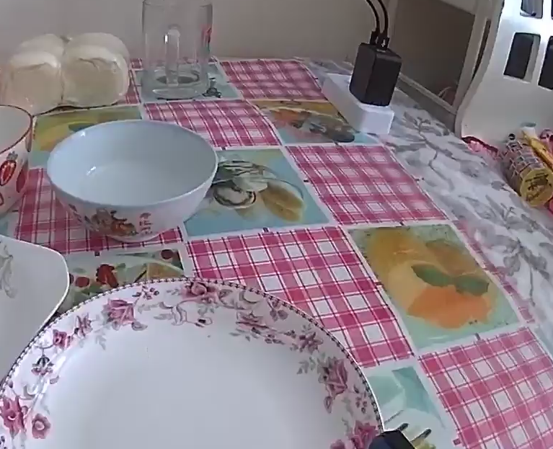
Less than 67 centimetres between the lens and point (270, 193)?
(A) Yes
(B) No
A

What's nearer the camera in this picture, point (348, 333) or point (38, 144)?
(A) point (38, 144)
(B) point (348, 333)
B

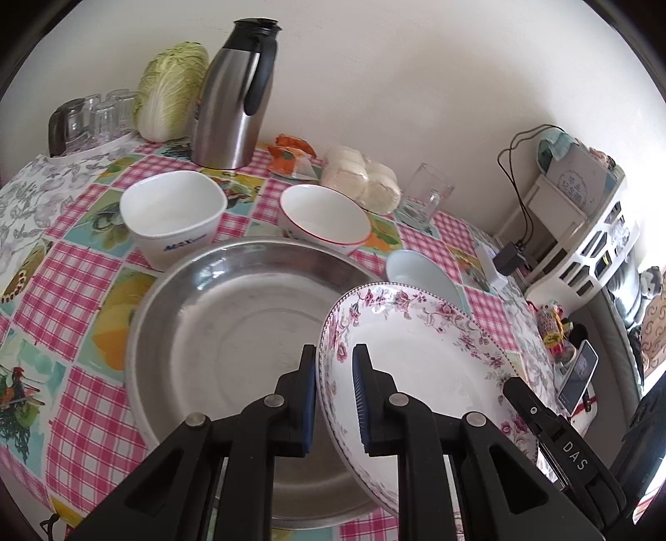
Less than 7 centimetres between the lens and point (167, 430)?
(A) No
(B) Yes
A

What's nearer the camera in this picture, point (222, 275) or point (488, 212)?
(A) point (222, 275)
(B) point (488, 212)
A

